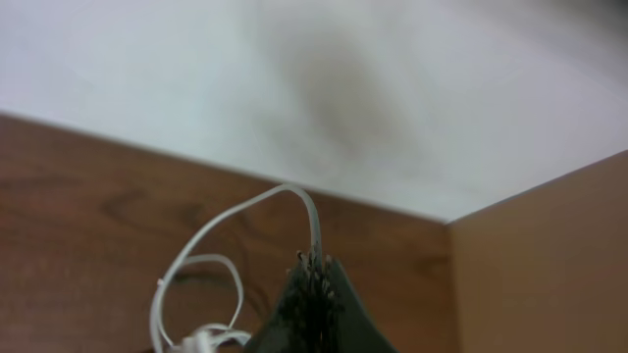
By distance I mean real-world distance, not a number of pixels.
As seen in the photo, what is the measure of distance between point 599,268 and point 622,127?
16.2 cm

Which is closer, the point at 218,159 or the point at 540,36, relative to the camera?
the point at 540,36

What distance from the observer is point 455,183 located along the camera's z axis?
1.564 feet

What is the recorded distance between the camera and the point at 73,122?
1.346 feet

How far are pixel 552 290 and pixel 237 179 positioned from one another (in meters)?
0.457

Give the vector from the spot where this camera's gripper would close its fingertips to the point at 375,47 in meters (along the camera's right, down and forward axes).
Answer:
(0.056, -0.144, 0.179)

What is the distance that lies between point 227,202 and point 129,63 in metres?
0.226

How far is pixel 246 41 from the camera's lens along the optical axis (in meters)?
0.278

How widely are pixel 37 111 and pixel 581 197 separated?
696 mm

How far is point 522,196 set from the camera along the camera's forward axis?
1.573ft

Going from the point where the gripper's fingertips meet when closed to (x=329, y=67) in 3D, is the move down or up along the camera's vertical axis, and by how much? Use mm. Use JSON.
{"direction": "up", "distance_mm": 135}

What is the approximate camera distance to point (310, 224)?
50.5 cm

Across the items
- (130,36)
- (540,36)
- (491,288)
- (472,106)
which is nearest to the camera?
(540,36)

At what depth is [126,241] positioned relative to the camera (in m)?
0.399

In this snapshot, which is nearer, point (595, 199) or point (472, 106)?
point (472, 106)

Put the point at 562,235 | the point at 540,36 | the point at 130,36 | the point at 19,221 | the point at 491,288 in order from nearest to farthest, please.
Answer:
the point at 540,36 < the point at 130,36 < the point at 19,221 < the point at 562,235 < the point at 491,288

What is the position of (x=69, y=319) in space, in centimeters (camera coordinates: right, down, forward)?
(-26.7, 16.0, 34.8)

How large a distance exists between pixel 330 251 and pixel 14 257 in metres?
0.390

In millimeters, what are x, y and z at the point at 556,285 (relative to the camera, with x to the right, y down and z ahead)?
(317, 143, 406)

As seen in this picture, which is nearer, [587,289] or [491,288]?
[587,289]

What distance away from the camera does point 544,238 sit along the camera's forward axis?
43.5 centimetres

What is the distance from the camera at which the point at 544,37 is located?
25.4cm

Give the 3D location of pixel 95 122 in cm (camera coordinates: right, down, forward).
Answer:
(-27.7, -6.8, 40.6)

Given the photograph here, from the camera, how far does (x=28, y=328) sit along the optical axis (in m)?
0.333

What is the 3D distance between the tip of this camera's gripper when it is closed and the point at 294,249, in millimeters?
393

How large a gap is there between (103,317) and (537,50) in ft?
1.681

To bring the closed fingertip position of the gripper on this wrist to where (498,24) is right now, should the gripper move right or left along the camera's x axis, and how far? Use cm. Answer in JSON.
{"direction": "right", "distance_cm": 14.7}
